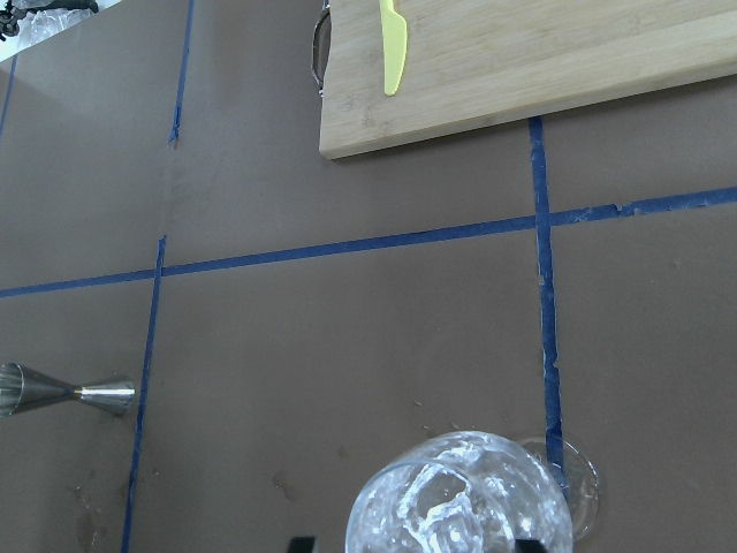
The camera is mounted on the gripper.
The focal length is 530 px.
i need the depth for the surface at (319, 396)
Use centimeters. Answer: 44.4 centimeters
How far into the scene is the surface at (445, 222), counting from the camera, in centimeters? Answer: 42.4 centimeters
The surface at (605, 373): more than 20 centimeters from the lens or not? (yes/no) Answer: yes
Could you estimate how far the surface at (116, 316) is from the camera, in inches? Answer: 23.3 inches
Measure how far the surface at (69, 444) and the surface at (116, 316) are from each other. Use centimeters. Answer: 14.8 centimeters
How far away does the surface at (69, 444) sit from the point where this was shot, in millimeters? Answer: 582 millimeters
